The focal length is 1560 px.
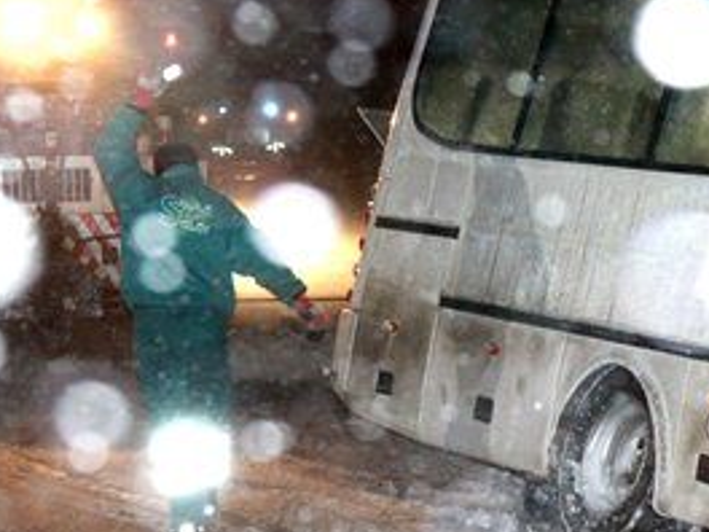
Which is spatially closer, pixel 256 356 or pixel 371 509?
pixel 371 509

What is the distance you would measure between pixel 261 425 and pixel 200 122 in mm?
20380

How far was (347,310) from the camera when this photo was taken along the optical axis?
1042 cm

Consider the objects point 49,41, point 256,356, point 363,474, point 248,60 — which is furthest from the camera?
point 248,60

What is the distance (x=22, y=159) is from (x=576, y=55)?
8.96m

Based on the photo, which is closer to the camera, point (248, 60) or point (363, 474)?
point (363, 474)

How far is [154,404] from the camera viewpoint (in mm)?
8168

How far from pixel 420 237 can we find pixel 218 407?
218cm

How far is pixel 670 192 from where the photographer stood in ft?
26.8

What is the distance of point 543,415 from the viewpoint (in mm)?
8688

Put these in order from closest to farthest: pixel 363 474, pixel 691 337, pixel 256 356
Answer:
pixel 691 337, pixel 363 474, pixel 256 356

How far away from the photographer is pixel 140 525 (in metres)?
8.48

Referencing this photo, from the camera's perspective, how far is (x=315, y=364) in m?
14.6

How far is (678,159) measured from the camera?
26.8 feet

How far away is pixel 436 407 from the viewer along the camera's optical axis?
31.1 ft

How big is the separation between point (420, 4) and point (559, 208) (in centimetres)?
4918

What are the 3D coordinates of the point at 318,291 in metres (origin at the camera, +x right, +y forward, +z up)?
(-0.50, 21.71, -0.35)

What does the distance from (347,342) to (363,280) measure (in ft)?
1.41

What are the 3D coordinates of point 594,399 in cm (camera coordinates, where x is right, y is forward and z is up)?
(132, 858, -73)

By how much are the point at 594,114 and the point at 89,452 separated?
4.15m

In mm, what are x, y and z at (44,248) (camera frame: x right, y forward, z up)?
(-3044, 15437, 174)

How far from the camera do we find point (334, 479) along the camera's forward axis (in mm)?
9747

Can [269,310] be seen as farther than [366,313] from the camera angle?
Yes
